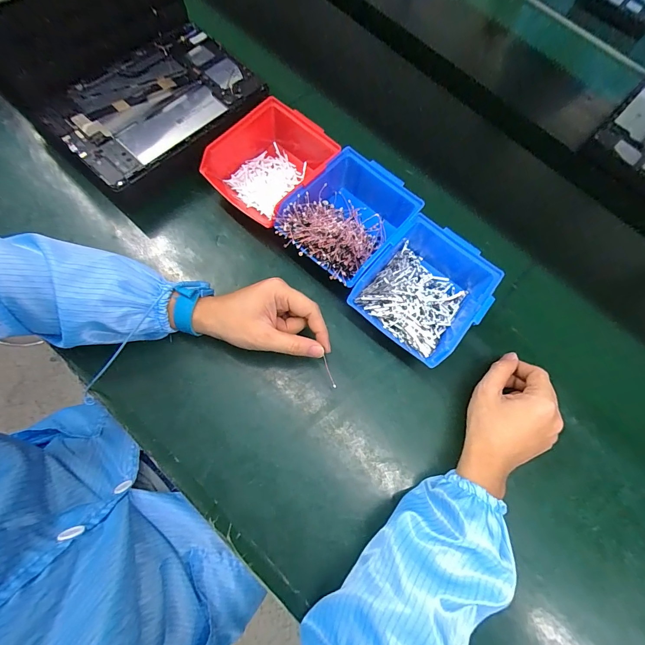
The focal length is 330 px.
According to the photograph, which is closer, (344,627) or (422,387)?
(344,627)

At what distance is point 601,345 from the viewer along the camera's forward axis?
42.4cm

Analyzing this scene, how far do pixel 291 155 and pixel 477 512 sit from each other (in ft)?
1.568

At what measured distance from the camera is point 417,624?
0.841 ft

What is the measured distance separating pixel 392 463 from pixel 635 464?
0.284 m

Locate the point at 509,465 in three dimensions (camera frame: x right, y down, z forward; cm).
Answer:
(18.5, 14.2, 32.9)

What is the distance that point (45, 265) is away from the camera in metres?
0.318

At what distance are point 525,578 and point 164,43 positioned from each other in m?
0.763

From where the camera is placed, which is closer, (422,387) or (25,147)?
(422,387)

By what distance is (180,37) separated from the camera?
17.14 inches

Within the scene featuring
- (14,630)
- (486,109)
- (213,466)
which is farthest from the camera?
(486,109)

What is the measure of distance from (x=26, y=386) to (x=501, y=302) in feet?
4.234

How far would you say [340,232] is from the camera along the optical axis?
398 millimetres

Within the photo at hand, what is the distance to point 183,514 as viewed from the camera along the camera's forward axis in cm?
41.3

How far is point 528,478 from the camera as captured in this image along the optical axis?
363 mm

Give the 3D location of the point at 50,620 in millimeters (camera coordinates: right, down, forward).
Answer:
(-197, 216, 241)

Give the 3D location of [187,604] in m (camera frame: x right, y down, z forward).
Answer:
(-0.155, 0.324, 0.383)

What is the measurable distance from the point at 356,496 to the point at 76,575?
25.3cm

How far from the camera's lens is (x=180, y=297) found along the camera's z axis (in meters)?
0.339

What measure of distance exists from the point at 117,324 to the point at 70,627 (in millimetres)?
230

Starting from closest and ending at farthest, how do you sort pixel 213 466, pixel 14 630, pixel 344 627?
pixel 14 630, pixel 344 627, pixel 213 466

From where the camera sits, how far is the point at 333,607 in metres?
0.294

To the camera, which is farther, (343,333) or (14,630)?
(343,333)
